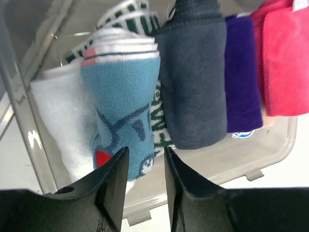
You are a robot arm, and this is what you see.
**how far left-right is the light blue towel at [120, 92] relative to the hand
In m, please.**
0.024 metres to the left

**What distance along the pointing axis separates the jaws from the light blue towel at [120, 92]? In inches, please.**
approximately 1.7 inches

